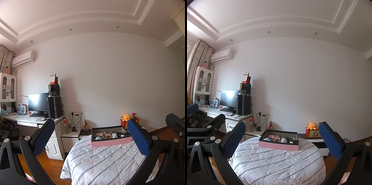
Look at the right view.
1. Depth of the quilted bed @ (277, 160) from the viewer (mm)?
It's 368 mm away.
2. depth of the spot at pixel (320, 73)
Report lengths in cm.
165.5 cm from the camera.
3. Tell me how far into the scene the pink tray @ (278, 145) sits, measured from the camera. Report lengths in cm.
50.3 cm from the camera.
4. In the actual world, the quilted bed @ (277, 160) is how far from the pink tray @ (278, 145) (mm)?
About 136 mm, straight-line.
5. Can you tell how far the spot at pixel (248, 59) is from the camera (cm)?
189.3 cm or so.
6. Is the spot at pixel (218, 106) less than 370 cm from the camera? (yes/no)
Yes.
